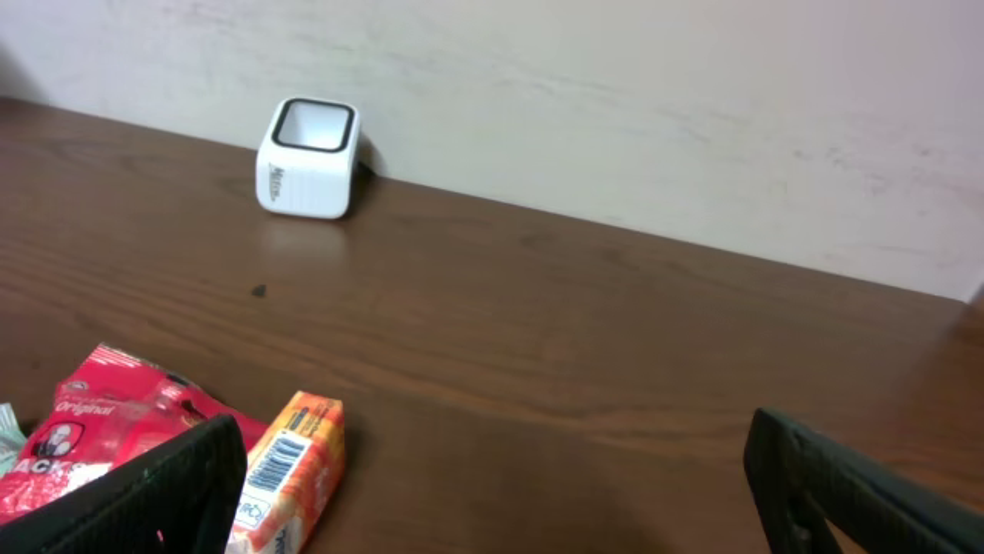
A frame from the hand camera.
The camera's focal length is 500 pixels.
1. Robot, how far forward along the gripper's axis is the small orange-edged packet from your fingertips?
~9.1 cm
